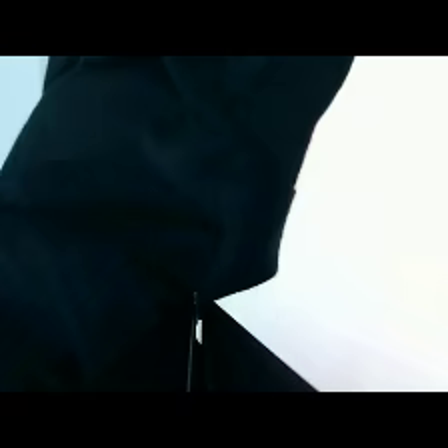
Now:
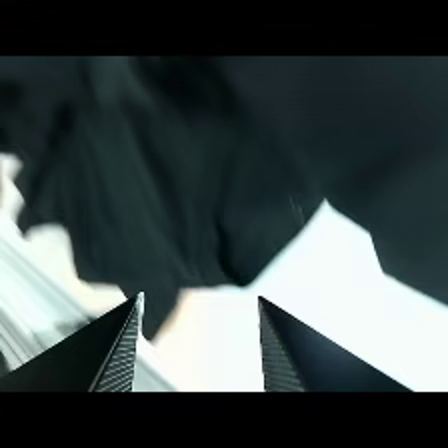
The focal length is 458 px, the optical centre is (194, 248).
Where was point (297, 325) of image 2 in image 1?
on the gripper
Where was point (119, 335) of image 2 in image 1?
on the gripper
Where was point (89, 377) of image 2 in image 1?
on the gripper
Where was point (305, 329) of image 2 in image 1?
on the gripper
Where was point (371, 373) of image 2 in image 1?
on the gripper
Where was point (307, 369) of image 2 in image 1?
on the gripper
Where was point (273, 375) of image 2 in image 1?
on the gripper
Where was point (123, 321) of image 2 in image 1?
on the gripper
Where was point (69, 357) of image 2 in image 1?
on the gripper
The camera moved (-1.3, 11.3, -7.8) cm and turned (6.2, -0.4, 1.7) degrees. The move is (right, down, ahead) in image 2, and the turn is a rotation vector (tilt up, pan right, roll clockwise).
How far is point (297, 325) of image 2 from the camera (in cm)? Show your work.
Match in image 1: it moves with the camera, so can't triangulate
Estimated depth ≈ 14.0 cm
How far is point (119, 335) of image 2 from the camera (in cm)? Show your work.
Match in image 1: it moves with the camera, so can't triangulate
Estimated depth ≈ 13.1 cm
